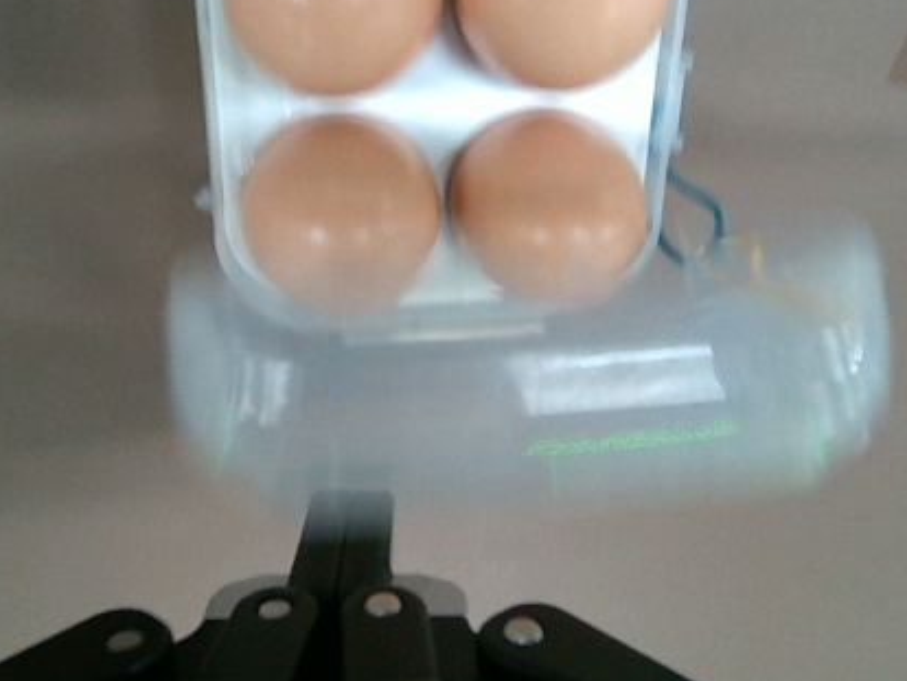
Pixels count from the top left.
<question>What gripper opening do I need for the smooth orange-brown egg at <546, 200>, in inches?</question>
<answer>approx. 1.7 inches</answer>
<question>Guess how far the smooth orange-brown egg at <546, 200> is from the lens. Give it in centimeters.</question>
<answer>approx. 17.6 centimeters</answer>
